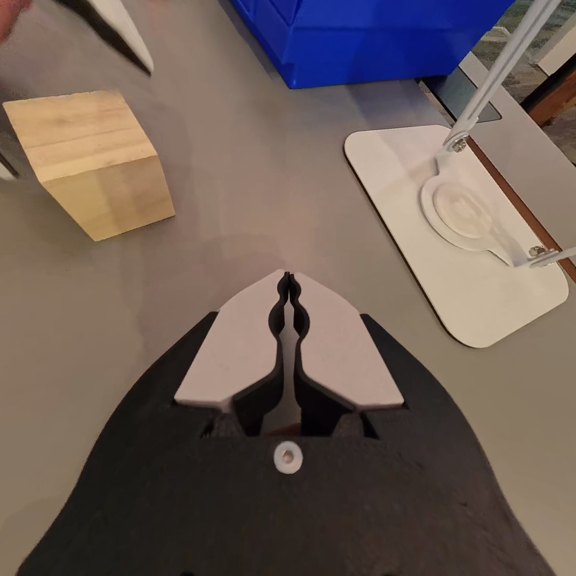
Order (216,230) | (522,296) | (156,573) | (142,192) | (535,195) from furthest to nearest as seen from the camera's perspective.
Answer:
1. (535,195)
2. (522,296)
3. (216,230)
4. (142,192)
5. (156,573)

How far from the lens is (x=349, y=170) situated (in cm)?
22.8

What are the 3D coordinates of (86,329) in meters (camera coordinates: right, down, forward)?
(-0.111, 0.023, 0.133)

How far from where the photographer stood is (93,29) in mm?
120

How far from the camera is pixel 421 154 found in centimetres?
25.5

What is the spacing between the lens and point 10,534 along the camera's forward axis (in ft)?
0.330

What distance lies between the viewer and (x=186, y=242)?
0.540ft

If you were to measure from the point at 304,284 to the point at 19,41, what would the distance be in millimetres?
299

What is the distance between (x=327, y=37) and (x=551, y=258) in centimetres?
26.7

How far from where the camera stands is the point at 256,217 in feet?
0.606

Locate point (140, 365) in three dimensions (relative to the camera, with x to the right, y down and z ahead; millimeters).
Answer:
(-81, 43, 133)

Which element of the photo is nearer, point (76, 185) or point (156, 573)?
point (156, 573)

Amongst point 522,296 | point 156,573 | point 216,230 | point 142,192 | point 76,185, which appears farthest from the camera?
point 522,296

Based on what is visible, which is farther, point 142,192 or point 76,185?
point 142,192

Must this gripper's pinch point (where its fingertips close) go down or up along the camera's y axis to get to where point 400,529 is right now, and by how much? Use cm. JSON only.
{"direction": "down", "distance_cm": 4.9}

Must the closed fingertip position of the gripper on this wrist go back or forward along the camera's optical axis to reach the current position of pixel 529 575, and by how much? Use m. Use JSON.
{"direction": "back", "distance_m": 0.106}

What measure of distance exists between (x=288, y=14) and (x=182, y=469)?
11.39 inches

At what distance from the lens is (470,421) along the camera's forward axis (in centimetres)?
16.7

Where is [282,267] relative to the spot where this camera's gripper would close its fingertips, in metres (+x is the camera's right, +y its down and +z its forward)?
(-0.004, -0.008, 0.030)

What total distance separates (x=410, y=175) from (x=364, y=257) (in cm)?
11.4

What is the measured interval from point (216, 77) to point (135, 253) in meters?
0.195

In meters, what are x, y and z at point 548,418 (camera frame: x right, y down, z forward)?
(0.196, 0.098, 0.182)

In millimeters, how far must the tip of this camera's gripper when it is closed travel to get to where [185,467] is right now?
108

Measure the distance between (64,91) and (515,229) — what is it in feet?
1.362

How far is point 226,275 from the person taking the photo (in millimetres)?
163

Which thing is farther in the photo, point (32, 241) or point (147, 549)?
point (32, 241)

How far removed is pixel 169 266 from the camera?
15.6 centimetres
